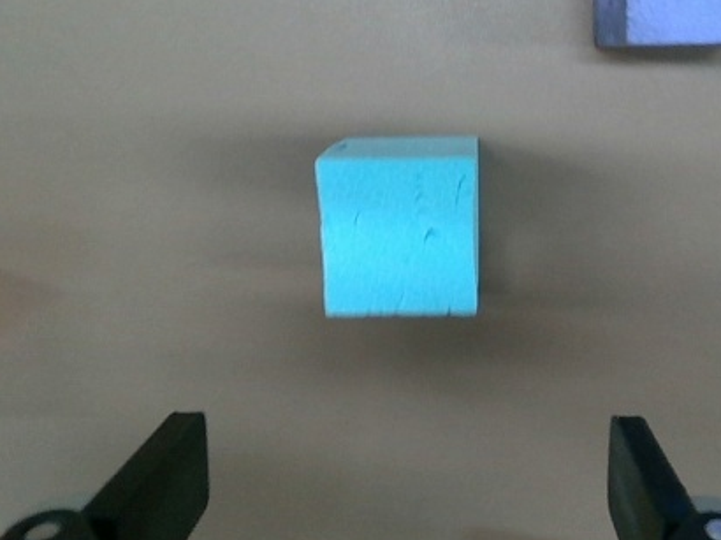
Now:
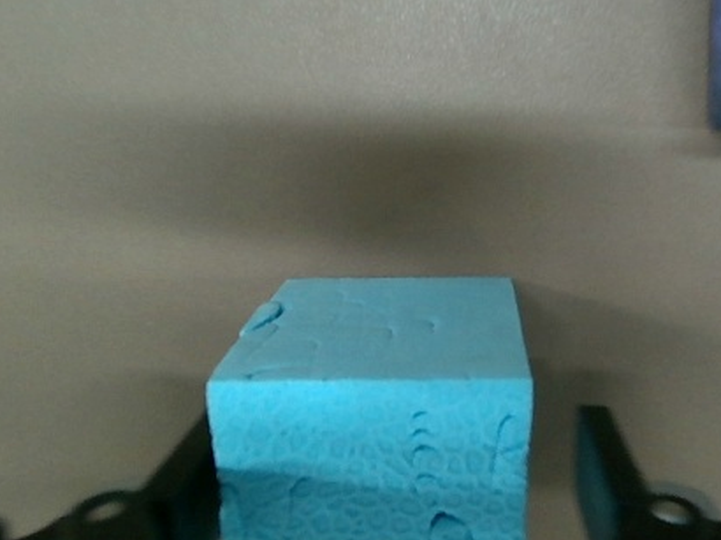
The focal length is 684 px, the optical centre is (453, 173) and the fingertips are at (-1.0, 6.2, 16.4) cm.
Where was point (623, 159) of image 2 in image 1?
[543, 65]
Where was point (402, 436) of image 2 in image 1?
[410, 190]
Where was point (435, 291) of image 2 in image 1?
[432, 140]
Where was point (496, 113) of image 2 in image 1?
[468, 38]
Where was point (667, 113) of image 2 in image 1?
[569, 37]
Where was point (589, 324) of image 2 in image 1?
[525, 165]
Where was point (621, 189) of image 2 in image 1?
[542, 82]
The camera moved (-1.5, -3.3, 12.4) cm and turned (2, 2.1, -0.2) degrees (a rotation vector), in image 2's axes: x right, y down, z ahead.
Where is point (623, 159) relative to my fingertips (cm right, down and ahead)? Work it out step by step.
In image 1: (543, 65)
Lens distortion: small
With the camera's turn undone = (543, 65) rotated by (-2, -2.1, 0.2) degrees = (518, 90)
Shift in x = 518 − 623 = -105 px
Pixels from centre = 518 − 453 = 65 px
Depth = (focal length × move right − pixels from centre × move ahead) ÷ shift = (684 × (-1.5) − 65 × 12.4) ÷ (-105) = (-1026 − 806) ÷ (-105) = -1832 ÷ (-105) = 17.4 cm
Right of the camera = (x − centre x) × depth ÷ focal length = (623 − 453) × 17.4 ÷ 684 = 4.3 cm
Down from the camera = (y − centre y) × depth ÷ focal length = (159 − 173) × 17.4 ÷ 684 = -0.4 cm
From the fingertips = (right, down, depth) − fingertips = (4.3, -0.4, 17.4) − (-1.0, 6.2, 16.4) = (5.3, -6.6, 1.0) cm
Between the fingers? no
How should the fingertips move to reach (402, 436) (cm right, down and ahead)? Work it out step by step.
In image 1: (410, 190)
Lens distortion: small
With the camera's turn undone = (410, 190) rotated by (-2, -2.1, 0.2) degrees = (385, 214)
Shift in y = 214 − 436 = -222 px
Pixels from centre = 214 − 173 = 41 px
Depth = (focal length × move down − pixels from centre × move ahead) ÷ shift = (684 × (-3.3) − 41 × 12.4) ÷ (-222) = (-2257.2 − 508.4) ÷ (-222) = -2765.6 ÷ (-222) = 12.5 cm
Right of the camera = (x − centre x) × depth ÷ focal length = (402 − 453) × 12.5 ÷ 684 = -0.9 cm
Down from the camera = (y − centre y) × depth ÷ focal length = (436 − 173) × 12.5 ÷ 684 = 4.8 cm
From the fingertips = (right, down, depth) − fingertips = (-0.9, 4.8, 12.5) − (-1.0, 6.2, 16.4) = (0.1, -1.4, -3.9) cm
Between the fingers? maybe
